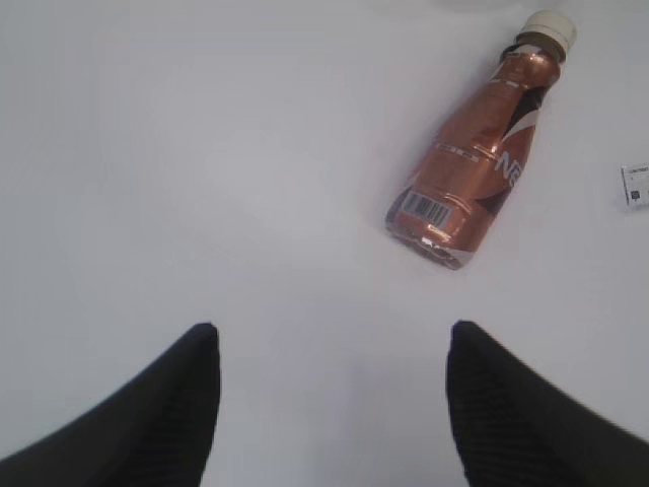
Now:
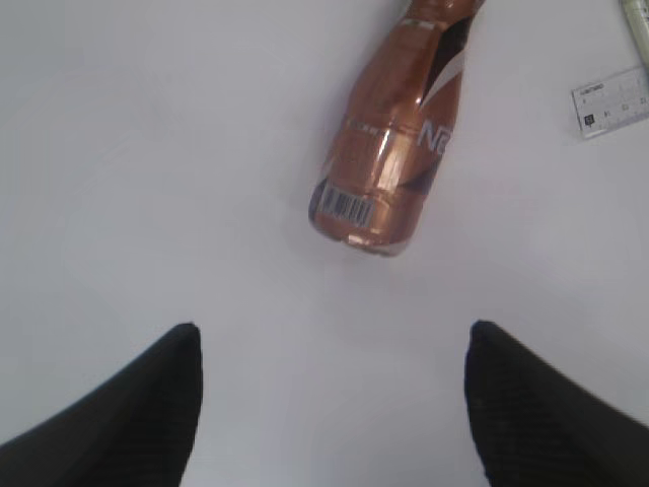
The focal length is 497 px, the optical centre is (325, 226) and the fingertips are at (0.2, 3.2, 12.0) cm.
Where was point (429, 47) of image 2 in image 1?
[513, 99]
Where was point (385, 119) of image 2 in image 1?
[471, 143]
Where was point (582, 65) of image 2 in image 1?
[631, 151]
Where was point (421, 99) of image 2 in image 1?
[503, 135]
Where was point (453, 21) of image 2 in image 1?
[533, 86]
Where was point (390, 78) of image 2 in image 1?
[479, 115]
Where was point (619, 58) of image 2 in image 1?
out of view
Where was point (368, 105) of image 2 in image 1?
[457, 133]
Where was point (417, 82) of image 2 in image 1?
[501, 121]
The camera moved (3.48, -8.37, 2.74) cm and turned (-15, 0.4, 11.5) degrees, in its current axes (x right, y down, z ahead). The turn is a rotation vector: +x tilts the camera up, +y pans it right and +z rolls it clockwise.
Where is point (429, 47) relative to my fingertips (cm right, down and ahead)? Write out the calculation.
Same point in image 1: (513, 99)
Lens distortion: small
Without the rotation = (513, 99) rotated by (15, -0.4, -11.5) degrees = (485, -93)
Shift in y = -93 - 47 = -140 px
Pixels from centre = -93 - 226 = -319 px
Depth = (focal length * move down - pixels from centre * move ahead) / shift = (497 * (-8.37) - (-319) * 2.74) / (-140) = (-4159.89 - (-874.06)) / (-140) = -3285.83 / (-140) = 23.5 cm
Right of the camera = (x - centre x) * depth / focal length = (429 - 325) * 23.5 / 497 = 4.9 cm
Down from the camera = (y - centre y) * depth / focal length = (47 - 226) * 23.5 / 497 = -8.5 cm
Offset = (right, down, depth) - fingertips = (4.9, -8.5, 23.5) - (0.2, 3.2, 12.0) = (4.7, -11.7, 11.5) cm
Between the fingers? no
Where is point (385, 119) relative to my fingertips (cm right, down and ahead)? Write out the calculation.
Same point in image 1: (471, 143)
Lens distortion: small
Without the rotation = (471, 143) rotated by (15, -0.4, -11.5) degrees = (445, -30)
Shift in y = -30 - 119 = -149 px
Pixels from centre = -30 - 226 = -256 px
Depth = (focal length * move down - pixels from centre * move ahead) / shift = (497 * (-8.37) - (-256) * 2.74) / (-149) = (-4159.89 - (-701.44)) / (-149) = -3458.45 / (-149) = 23.2 cm
Right of the camera = (x - centre x) * depth / focal length = (385 - 325) * 23.2 / 497 = 2.8 cm
Down from the camera = (y - centre y) * depth / focal length = (119 - 226) * 23.2 / 497 = -5.0 cm
Offset = (right, down, depth) - fingertips = (2.8, -5.0, 23.2) - (0.2, 3.2, 12.0) = (2.6, -8.2, 11.2) cm
Between the fingers? no
